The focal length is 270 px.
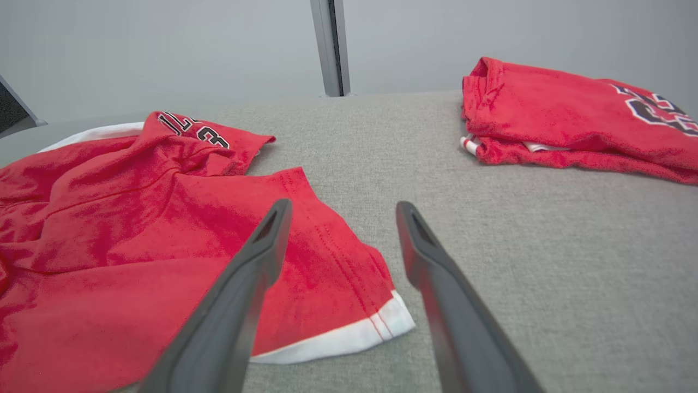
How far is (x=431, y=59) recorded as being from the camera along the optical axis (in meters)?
0.587

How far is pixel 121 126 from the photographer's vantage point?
0.264 m

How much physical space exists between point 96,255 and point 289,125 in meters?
0.209

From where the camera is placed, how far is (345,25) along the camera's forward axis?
0.561 m

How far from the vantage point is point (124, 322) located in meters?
0.137

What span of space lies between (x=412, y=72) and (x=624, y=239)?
1.782 ft

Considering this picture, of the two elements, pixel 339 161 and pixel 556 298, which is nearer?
pixel 556 298

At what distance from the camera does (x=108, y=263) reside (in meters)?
0.171

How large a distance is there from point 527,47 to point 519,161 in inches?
19.10

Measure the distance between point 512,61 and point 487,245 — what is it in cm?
57.6

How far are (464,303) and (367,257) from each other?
0.285 feet

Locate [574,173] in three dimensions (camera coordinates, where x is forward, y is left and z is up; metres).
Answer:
(0.209, -0.182, 0.017)

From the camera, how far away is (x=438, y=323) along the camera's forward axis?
69 millimetres

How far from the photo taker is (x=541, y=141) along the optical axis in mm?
216

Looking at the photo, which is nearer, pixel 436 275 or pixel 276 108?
pixel 436 275

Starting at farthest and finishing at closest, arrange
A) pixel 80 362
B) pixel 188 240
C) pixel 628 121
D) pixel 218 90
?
pixel 218 90, pixel 628 121, pixel 188 240, pixel 80 362

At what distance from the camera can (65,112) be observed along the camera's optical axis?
0.803 metres

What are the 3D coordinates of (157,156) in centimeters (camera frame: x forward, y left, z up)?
(20.2, 14.6, 2.9)

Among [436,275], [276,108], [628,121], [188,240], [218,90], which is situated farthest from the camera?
[218,90]

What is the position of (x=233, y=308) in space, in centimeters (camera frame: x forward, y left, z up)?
(6.3, 2.7, -2.7)

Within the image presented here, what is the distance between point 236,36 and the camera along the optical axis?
59.5 centimetres

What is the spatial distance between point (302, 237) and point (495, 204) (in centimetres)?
13.9

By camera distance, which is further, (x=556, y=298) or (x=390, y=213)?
(x=390, y=213)
